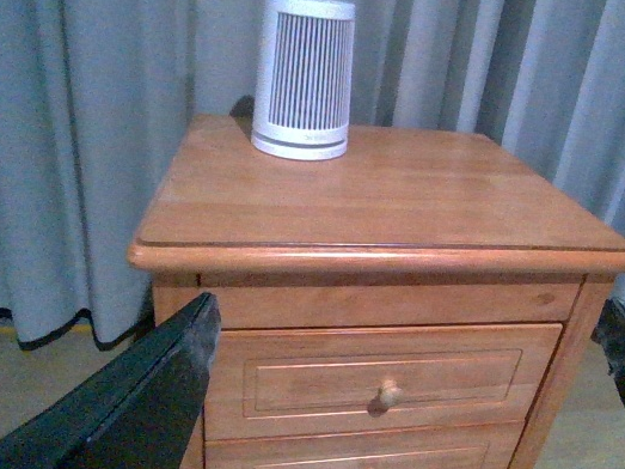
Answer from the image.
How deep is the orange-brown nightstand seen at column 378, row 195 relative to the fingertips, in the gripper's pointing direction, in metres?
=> 0.375m
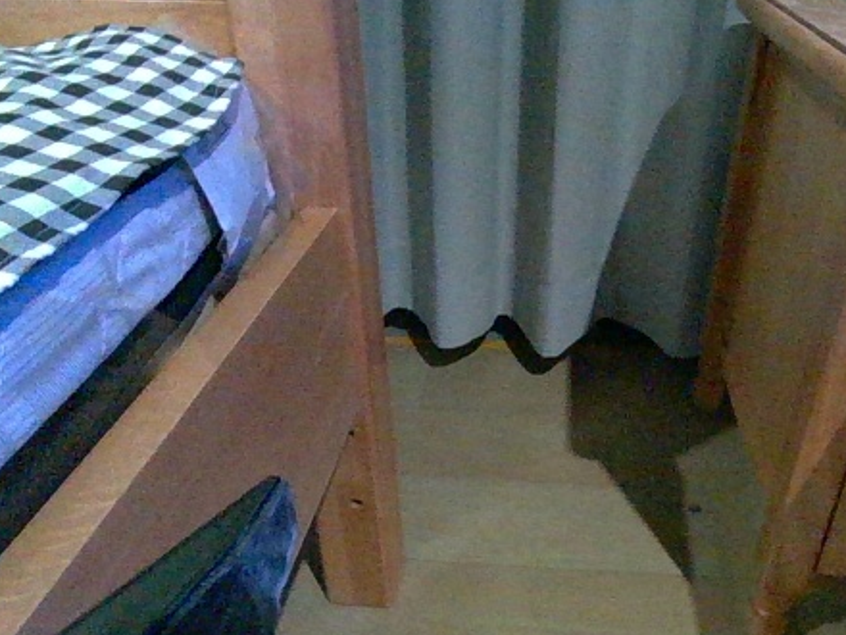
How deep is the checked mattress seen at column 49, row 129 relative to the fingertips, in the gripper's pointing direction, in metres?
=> 0.225m
